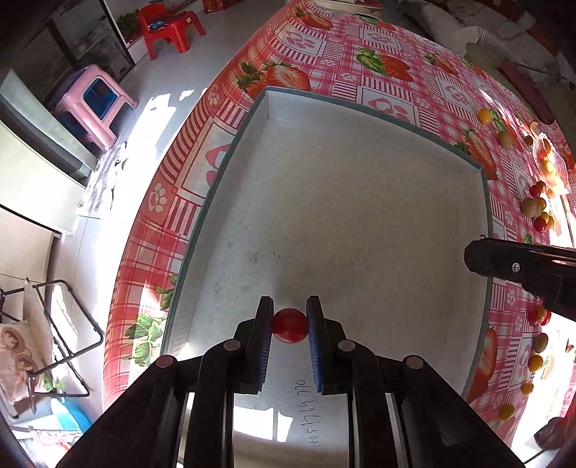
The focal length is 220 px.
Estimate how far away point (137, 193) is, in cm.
76.3
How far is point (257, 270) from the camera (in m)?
0.144
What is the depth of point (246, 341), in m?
0.085
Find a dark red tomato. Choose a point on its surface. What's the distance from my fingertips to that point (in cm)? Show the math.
Where the fingertips would meet: pixel (289, 303), depth ≈ 13.1 cm
Dark red tomato: pixel (288, 322), depth ≈ 11.1 cm
Ahead = object depth - fingertip depth = 11.1 - 13.1 = -2.0 cm
Right of the fingertips ≈ 0.0 cm
Down from the fingertips ≈ 0.5 cm
Straight-line distance = sqrt(ahead^2 + right^2 + down^2) = sqrt((-2.0)^2 + 0.0^2 + 0.5^2) = 2.1 cm
